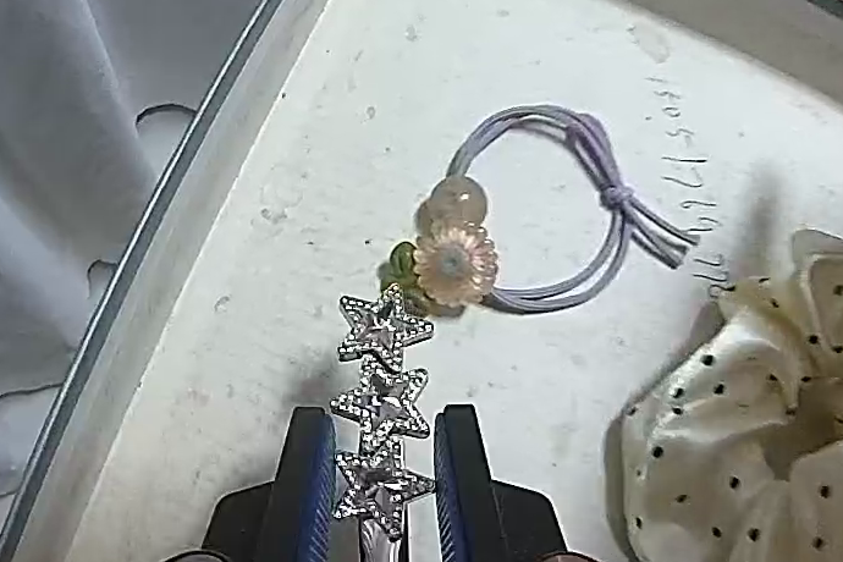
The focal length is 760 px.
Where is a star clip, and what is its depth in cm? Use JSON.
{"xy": [387, 324], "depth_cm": 15.3}
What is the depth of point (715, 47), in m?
0.200
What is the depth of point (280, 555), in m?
0.080
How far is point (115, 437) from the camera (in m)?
0.150
